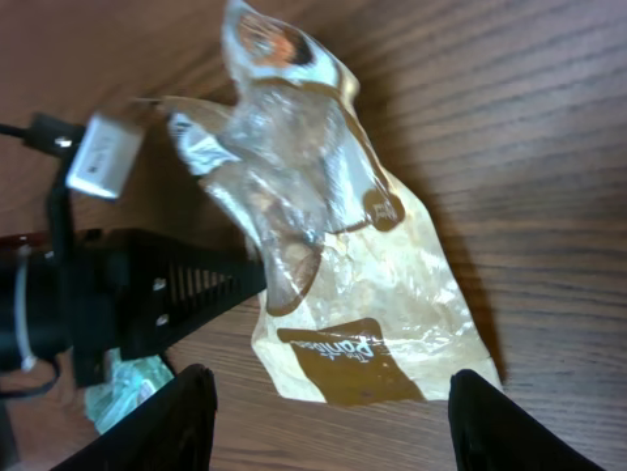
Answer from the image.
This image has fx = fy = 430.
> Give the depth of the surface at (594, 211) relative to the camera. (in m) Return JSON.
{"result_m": 0.168}
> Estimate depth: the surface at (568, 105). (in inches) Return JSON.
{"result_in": 6.5}
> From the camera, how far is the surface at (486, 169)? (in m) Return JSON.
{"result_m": 0.189}
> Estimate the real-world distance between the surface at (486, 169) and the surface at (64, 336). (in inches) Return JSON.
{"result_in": 8.3}
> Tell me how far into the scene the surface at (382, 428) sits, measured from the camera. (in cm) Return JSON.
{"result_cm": 25.8}
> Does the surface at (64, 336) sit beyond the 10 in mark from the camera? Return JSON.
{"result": false}
